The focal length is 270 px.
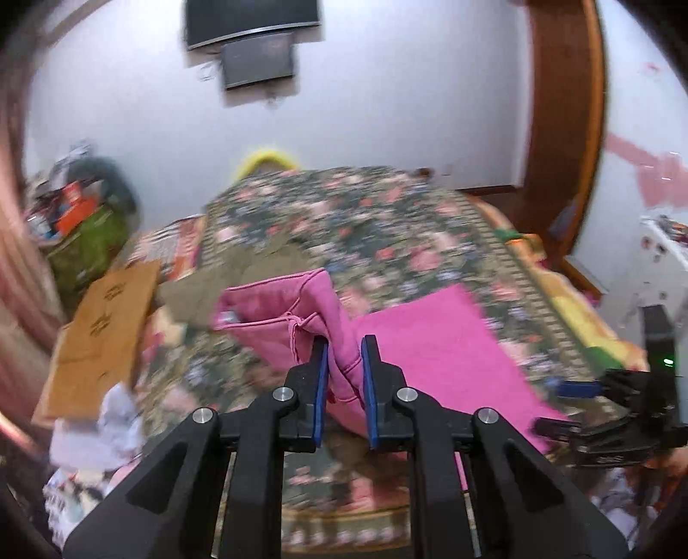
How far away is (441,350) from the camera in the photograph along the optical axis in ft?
0.951

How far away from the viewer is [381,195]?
676 mm

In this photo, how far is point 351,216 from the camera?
2.111 feet

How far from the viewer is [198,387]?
13.11 inches

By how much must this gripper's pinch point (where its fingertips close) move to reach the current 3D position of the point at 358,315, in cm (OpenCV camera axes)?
(1.7, 1.7, 22.2)

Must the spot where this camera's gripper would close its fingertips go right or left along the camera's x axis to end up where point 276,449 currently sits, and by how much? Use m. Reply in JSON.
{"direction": "left", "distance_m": 0.018}

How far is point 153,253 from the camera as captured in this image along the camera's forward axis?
2.493ft

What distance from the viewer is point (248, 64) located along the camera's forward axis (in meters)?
0.954

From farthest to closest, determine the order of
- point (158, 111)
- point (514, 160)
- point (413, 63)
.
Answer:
1. point (514, 160)
2. point (413, 63)
3. point (158, 111)

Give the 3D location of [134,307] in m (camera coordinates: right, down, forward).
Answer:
(-0.524, 0.075, 0.500)

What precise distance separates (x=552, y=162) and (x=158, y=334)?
2519 millimetres

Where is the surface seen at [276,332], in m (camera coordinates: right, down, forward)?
(-0.037, 0.030, 0.137)

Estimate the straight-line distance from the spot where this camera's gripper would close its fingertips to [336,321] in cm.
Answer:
1.6

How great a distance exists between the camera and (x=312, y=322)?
12.4 centimetres

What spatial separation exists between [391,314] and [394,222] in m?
0.256

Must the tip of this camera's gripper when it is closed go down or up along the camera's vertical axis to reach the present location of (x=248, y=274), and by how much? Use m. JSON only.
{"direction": "up", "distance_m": 0.040}

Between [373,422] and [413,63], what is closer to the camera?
[373,422]

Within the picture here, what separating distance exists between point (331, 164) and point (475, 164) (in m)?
1.198

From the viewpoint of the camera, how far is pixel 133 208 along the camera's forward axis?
1196mm

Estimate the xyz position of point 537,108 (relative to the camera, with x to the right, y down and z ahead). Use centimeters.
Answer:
(158.4, -138.9, 140.1)

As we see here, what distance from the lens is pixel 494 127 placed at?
64.49 inches

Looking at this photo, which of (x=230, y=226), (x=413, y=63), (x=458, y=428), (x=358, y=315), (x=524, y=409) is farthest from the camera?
(x=413, y=63)

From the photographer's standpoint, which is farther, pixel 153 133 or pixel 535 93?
pixel 535 93

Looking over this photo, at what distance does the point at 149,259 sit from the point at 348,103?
1.320 m

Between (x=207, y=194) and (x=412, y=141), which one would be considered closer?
(x=207, y=194)

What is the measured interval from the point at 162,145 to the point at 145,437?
59.88 inches

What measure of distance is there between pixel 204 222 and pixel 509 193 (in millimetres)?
2447
